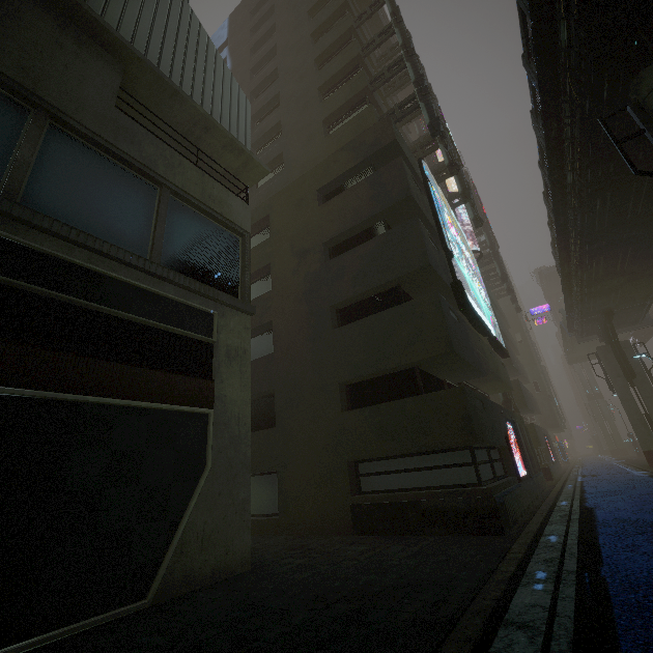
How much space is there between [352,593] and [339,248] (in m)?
11.5

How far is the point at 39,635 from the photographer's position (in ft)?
14.5

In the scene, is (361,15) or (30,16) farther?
(361,15)

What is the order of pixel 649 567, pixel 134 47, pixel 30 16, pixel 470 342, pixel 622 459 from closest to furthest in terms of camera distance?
pixel 649 567 < pixel 30 16 < pixel 134 47 < pixel 470 342 < pixel 622 459

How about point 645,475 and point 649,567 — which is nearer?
point 649,567

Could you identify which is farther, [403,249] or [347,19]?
[347,19]

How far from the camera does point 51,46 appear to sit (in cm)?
714

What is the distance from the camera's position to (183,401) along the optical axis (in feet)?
23.1

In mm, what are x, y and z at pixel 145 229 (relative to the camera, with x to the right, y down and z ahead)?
(-4283, -2303, 7861)

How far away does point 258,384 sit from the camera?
1377 cm

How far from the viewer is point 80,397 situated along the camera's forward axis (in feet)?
18.2

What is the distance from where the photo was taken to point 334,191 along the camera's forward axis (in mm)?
15140

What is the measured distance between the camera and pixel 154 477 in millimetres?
6157

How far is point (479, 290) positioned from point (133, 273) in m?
16.5

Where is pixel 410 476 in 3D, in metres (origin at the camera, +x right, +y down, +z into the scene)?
(2.45, 4.34, 9.65)

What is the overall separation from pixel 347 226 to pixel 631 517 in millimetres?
12182

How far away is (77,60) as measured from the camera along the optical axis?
24.8ft

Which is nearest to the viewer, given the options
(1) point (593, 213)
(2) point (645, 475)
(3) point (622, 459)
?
(1) point (593, 213)

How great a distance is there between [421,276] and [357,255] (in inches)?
103

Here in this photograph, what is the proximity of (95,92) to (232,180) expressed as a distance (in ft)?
16.0

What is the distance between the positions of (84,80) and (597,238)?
2104cm

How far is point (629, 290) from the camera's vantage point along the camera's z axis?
22.4 m

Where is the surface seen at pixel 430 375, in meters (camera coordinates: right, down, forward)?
(3.60, 1.69, 11.45)
